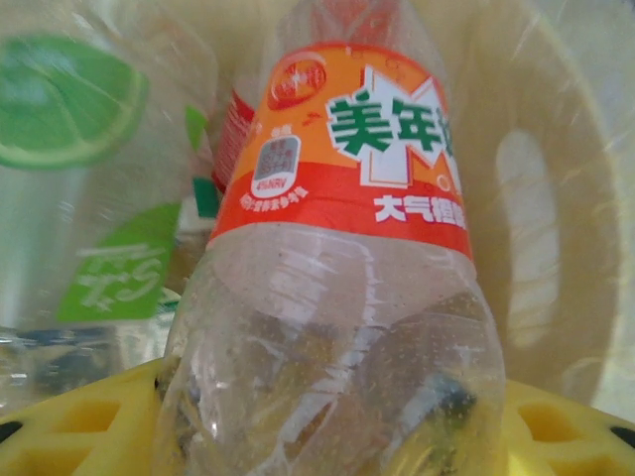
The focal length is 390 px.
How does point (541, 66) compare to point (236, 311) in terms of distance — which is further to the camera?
point (541, 66)

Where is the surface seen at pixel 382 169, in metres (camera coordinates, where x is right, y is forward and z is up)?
(0.013, 0.069, 0.013)

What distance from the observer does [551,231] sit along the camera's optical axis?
13.9 cm

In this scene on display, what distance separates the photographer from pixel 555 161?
0.452 feet

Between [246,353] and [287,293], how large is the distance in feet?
0.037

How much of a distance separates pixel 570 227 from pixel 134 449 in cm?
14.2

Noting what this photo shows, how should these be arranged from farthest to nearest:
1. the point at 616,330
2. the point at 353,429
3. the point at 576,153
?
the point at 576,153 > the point at 616,330 > the point at 353,429

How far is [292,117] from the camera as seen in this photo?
0.246 ft

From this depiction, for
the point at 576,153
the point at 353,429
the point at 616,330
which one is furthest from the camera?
the point at 576,153

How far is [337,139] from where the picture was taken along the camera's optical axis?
0.070m

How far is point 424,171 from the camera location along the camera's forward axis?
7.2 cm

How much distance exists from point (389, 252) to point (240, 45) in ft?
0.633

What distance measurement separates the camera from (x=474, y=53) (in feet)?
0.518

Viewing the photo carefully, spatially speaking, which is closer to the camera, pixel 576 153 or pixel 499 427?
pixel 499 427

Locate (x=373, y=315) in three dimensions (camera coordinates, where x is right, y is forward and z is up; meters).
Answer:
(0.010, 0.061, -0.012)

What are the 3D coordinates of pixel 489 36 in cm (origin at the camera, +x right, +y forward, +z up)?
(6.9, 14.9, 7.9)

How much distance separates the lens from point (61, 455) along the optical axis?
57mm

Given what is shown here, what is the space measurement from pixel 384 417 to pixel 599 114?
0.127 metres

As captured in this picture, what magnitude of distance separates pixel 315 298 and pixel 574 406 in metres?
0.048

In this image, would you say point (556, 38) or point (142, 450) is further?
point (556, 38)

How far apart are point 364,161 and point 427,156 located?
1.4 cm

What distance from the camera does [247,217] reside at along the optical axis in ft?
0.228

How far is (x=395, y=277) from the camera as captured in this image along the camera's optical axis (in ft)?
0.209
